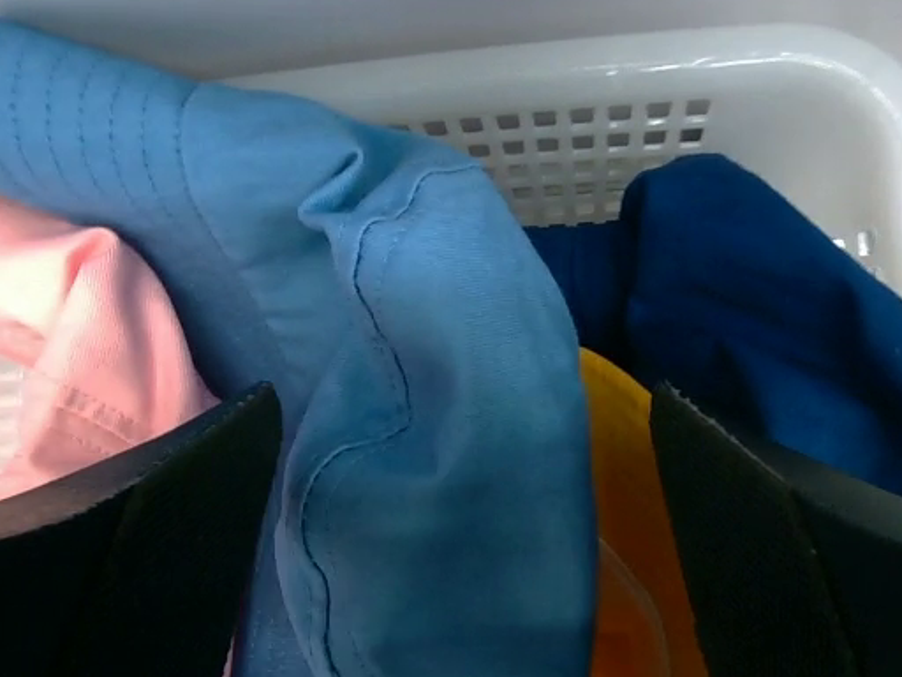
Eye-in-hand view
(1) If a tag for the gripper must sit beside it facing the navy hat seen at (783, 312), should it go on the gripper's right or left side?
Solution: Right.
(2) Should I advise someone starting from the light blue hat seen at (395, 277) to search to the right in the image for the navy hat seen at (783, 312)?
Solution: Yes.
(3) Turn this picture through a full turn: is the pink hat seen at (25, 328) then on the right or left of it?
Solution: Left.
